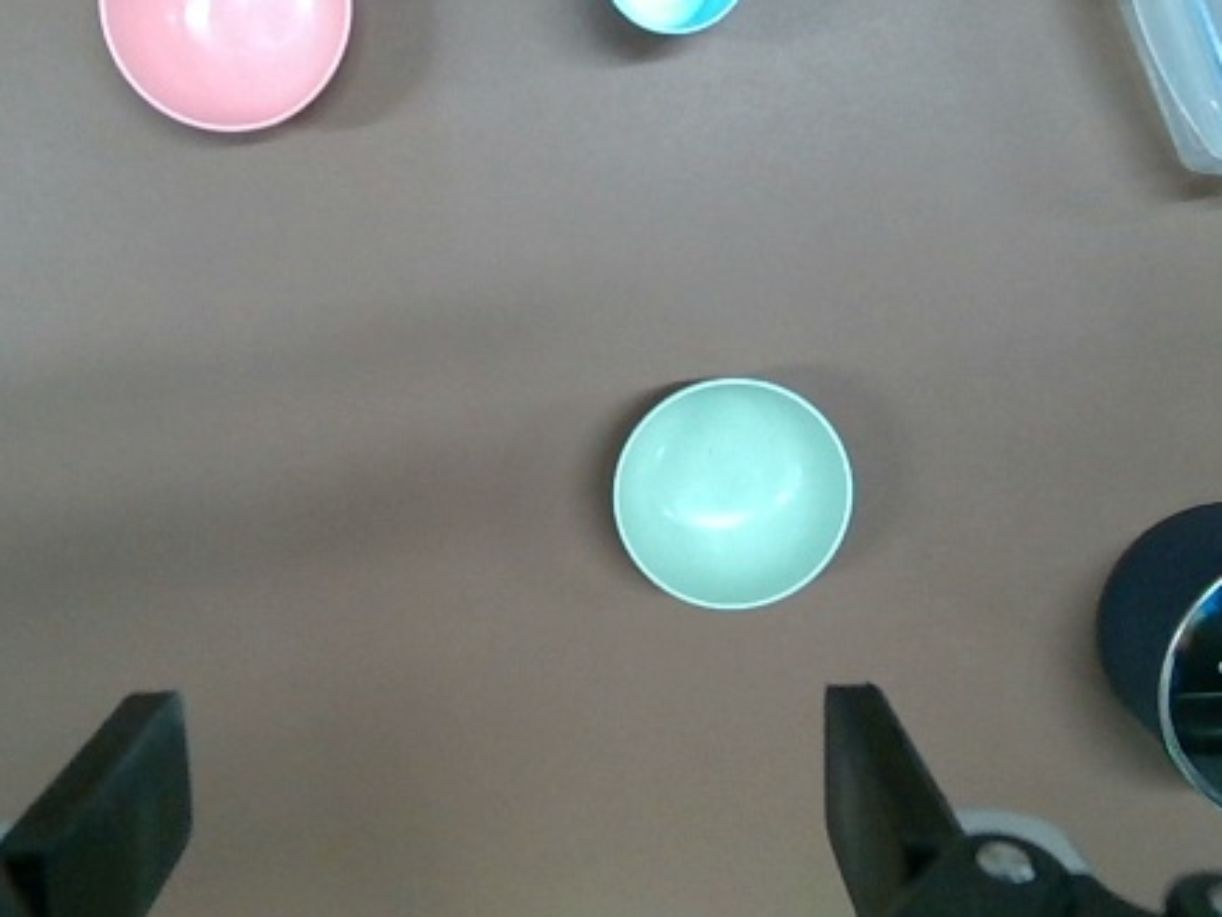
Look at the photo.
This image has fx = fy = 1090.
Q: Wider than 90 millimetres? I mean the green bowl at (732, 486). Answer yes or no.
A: Yes.
